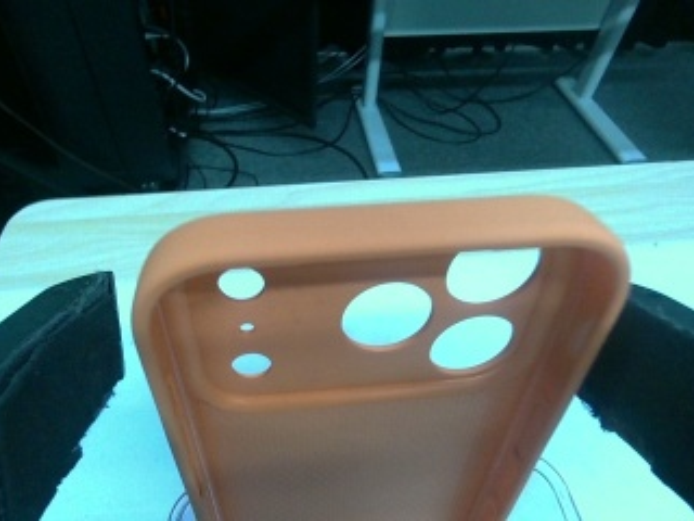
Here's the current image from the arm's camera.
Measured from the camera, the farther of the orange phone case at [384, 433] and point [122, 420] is point [122, 420].
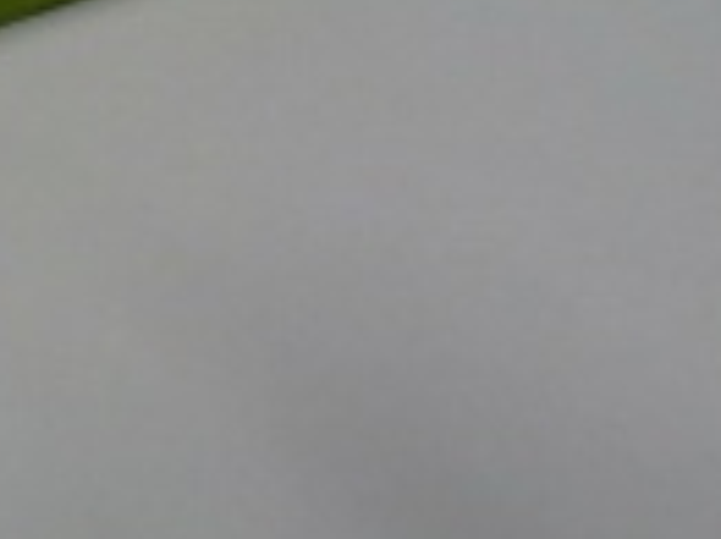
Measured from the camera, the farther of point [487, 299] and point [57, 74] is point [57, 74].
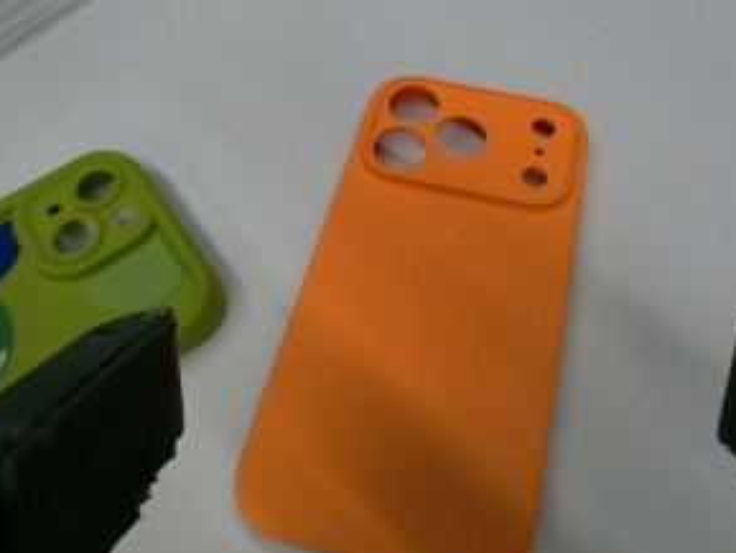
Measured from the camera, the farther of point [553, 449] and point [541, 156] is point [541, 156].
